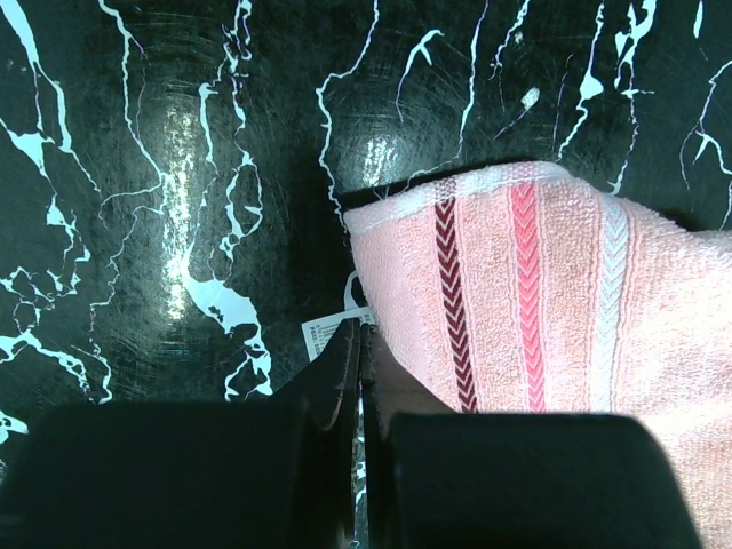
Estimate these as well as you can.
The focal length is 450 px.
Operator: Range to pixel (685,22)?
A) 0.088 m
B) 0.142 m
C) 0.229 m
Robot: B
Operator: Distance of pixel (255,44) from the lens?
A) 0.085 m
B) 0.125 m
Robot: B
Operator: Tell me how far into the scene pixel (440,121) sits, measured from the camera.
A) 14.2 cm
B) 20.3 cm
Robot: A
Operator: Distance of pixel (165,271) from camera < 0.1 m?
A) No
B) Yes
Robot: A
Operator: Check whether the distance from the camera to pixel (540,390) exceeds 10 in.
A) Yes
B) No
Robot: B
